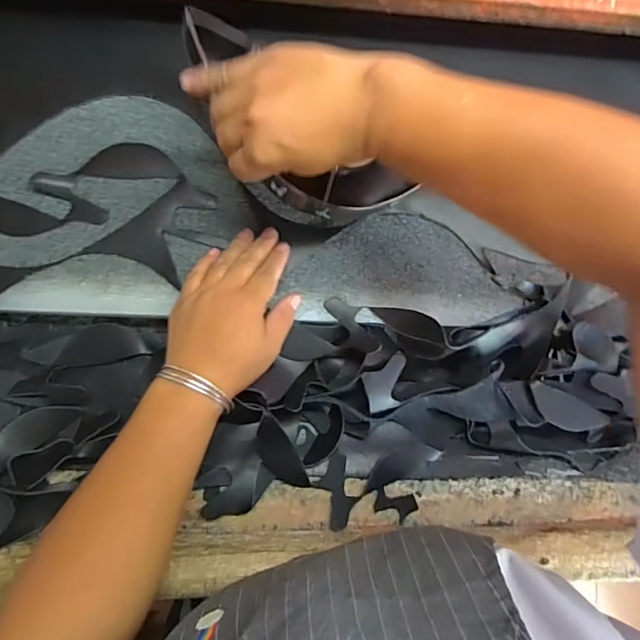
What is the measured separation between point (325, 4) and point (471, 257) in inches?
10.24

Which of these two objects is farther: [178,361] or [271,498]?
[271,498]

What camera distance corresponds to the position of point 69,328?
0.452m

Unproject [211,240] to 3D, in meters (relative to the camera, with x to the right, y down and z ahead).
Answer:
(-0.100, -0.074, 0.442)

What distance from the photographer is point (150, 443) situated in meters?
0.343

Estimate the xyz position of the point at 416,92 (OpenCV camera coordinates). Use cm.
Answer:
(5.7, -13.4, 28.2)

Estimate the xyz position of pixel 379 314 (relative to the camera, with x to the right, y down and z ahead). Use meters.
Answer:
(0.056, -0.005, 0.446)

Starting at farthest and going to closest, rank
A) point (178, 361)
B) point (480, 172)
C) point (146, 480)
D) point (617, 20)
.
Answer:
point (617, 20) > point (178, 361) > point (146, 480) > point (480, 172)

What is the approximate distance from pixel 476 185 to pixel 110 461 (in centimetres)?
31.1

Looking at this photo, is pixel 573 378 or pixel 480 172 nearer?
pixel 480 172

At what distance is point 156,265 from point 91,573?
0.805 feet

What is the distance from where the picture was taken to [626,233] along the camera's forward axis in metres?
0.246

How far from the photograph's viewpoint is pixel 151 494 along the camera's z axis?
0.335 metres

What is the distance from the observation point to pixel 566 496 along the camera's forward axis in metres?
0.467

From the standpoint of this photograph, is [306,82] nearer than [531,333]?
Yes

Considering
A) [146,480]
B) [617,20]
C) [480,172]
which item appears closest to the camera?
[480,172]

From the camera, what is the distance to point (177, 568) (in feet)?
1.295

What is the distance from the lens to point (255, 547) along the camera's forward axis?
16.26 inches

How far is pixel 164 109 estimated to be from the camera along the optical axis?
1.452ft

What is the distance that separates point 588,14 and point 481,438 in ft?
1.289

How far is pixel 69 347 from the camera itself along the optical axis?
0.451 m

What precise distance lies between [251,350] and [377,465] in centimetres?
16.5

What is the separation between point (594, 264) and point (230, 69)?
0.849 ft
